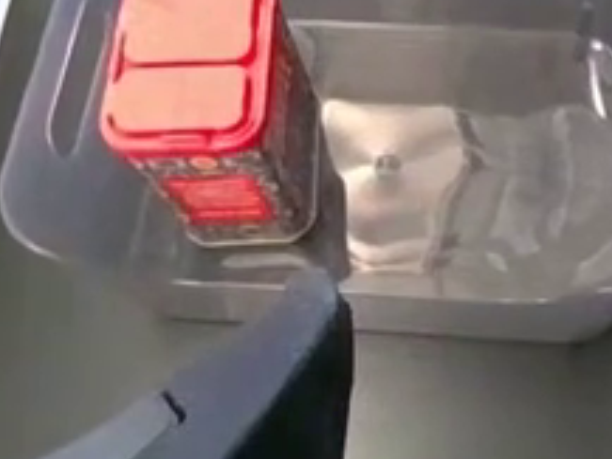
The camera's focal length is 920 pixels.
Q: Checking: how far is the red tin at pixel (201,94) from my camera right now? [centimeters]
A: 26.7 centimeters.
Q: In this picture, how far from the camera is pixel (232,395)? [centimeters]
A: I'd say 7.6 centimeters.
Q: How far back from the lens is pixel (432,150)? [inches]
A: That's 13.3 inches.
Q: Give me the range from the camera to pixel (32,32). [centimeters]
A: About 39.6 centimeters from the camera.
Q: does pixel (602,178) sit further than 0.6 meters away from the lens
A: no
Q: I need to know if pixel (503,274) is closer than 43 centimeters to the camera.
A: yes
